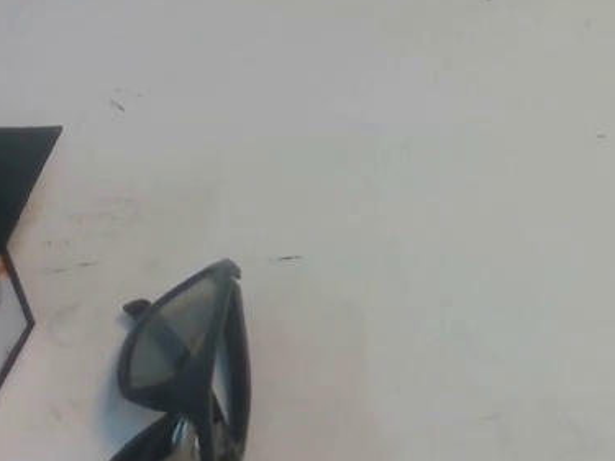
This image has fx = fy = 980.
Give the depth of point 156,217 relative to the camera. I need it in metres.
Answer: 0.404 m
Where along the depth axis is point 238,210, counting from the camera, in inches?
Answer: 15.8 in
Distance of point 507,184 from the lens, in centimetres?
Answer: 40.1 cm
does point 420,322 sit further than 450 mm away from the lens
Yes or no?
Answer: no
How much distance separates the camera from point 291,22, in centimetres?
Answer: 53.5 cm
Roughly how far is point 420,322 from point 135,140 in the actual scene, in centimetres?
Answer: 17.8 cm
